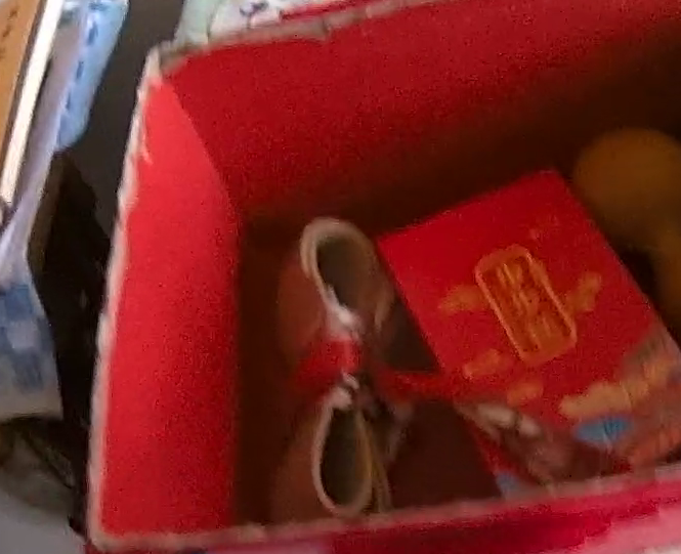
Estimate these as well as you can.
Q: How far off is the surface at [245, 145] from whoever took this picture? Tell me briefly.
A: The camera is 316 mm from the surface at [245, 145].
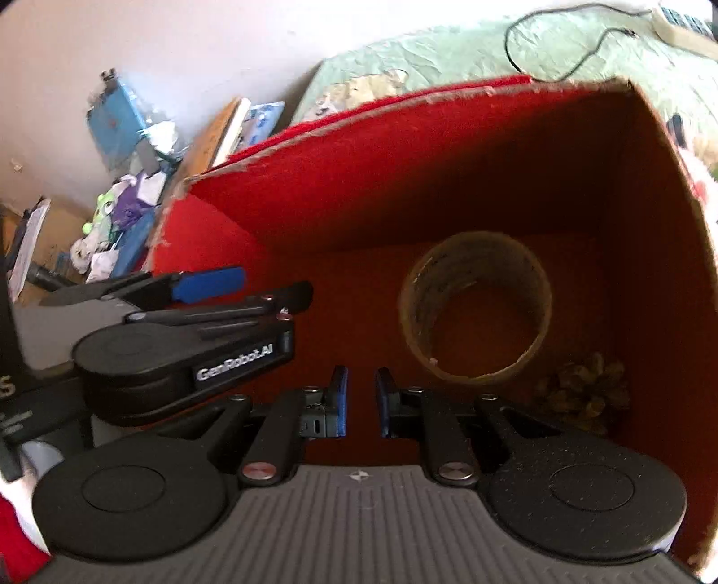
Q: How far off is the surface at [296, 278] from whoever took this picture? Tell me briefly.
A: The camera is 304 mm from the surface at [296, 278].
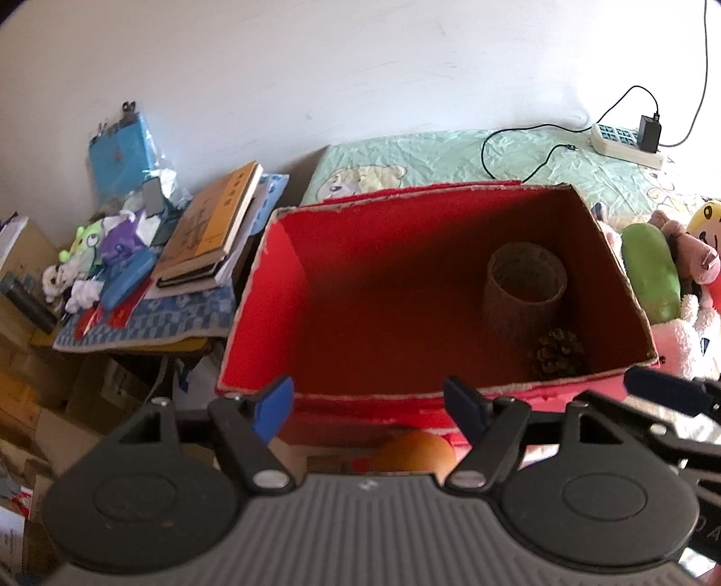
Q: How far off is the surface at [245, 208] from whoever took this picture? Tell me briefly.
A: The camera is 553 mm from the surface at [245, 208].
